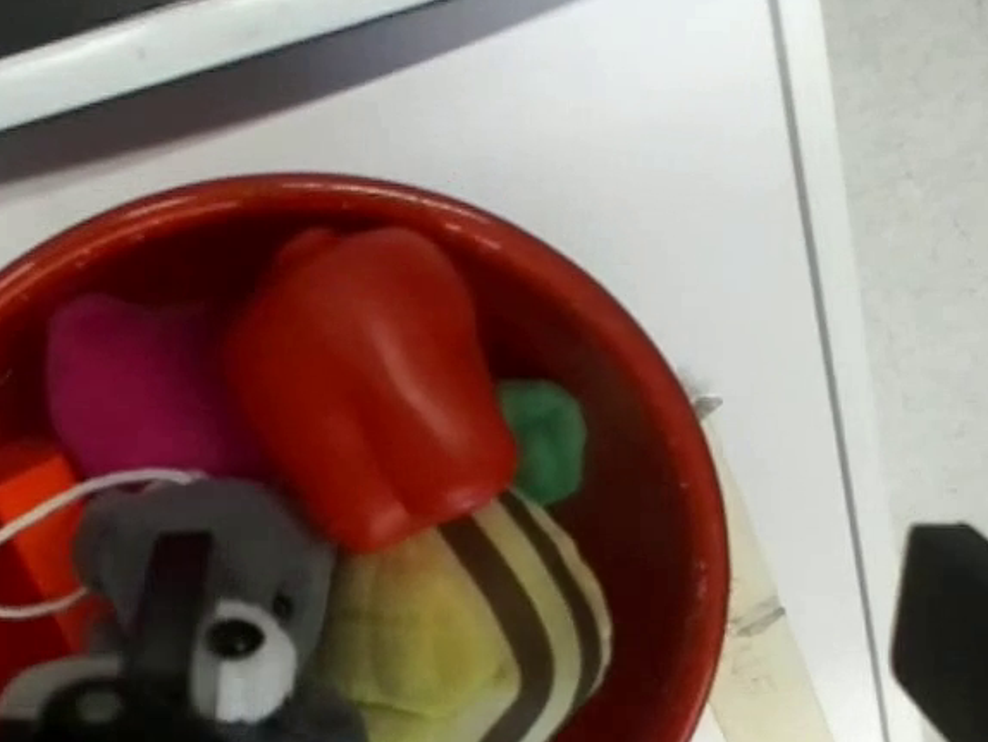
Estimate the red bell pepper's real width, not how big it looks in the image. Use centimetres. 3.8cm
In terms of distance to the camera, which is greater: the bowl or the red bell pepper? the bowl
